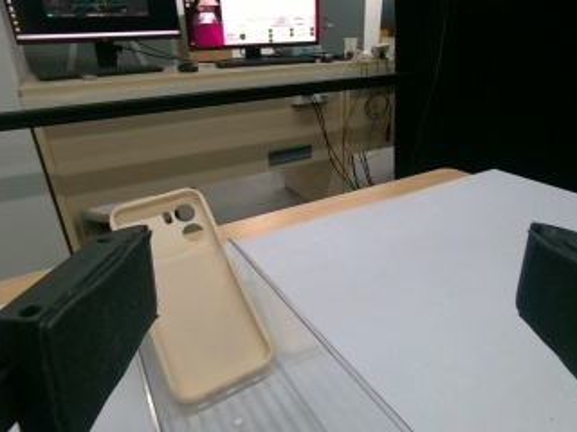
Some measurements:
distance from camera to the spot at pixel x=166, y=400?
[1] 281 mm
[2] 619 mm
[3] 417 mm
1
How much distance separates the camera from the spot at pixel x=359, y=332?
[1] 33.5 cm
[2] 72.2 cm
1
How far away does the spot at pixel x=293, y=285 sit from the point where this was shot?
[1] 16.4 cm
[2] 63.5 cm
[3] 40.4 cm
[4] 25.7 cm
3
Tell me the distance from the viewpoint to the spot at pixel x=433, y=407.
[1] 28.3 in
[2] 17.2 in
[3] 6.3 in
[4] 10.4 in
4
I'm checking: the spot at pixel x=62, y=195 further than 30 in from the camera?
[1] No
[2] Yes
2
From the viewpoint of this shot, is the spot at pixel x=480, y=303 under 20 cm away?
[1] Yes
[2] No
2
